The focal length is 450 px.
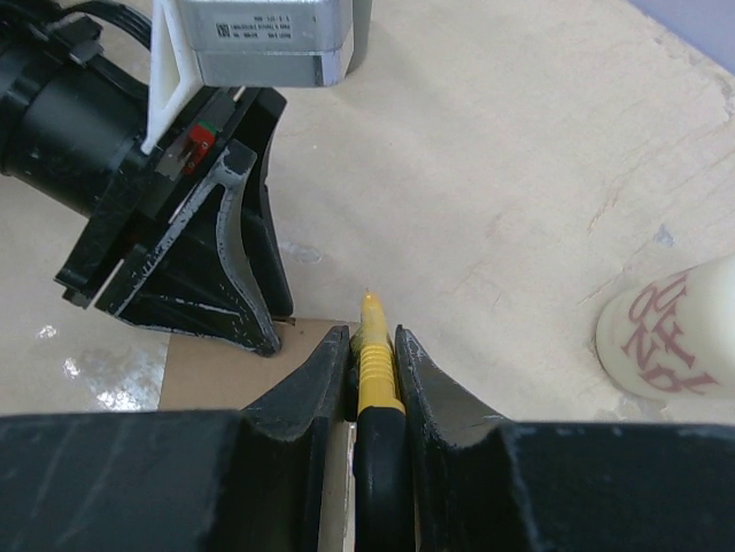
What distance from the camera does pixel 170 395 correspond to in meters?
0.231

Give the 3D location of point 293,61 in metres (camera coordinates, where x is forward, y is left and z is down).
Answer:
(0.119, 0.022, -0.058)

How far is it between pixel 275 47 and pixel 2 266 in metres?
0.291

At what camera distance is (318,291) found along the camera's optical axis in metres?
0.314

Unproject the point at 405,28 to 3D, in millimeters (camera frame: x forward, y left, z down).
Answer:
(375, -25, -213)

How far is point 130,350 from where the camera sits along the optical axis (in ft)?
0.960

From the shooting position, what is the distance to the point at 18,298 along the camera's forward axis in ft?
0.963

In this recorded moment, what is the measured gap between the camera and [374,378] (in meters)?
0.105

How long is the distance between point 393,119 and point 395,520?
0.323m

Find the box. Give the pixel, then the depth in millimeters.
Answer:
(218, 367), 236 millimeters

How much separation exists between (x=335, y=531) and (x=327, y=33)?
0.375 feet

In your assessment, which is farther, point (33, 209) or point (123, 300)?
point (33, 209)

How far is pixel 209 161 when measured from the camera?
0.499 feet

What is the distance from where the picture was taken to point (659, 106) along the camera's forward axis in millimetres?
381

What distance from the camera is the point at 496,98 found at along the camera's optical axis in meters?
0.367

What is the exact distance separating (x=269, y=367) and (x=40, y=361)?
0.541 feet

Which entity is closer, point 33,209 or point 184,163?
point 184,163
